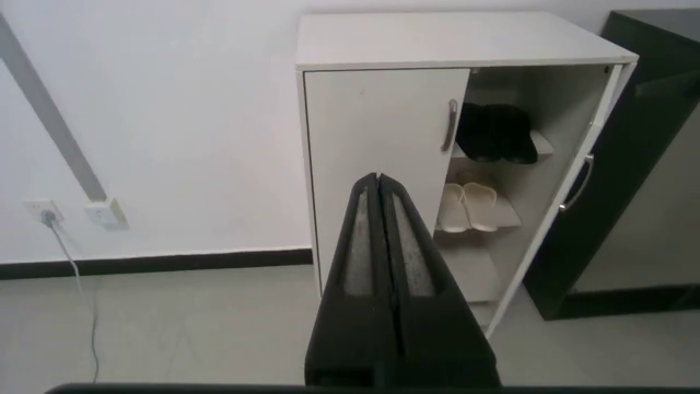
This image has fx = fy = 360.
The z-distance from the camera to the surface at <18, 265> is 1156 millimetres.
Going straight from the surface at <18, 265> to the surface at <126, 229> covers 406 millimetres.
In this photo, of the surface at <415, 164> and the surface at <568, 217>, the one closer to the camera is the surface at <415, 164>.
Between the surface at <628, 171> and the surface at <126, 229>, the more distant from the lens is the surface at <126, 229>.
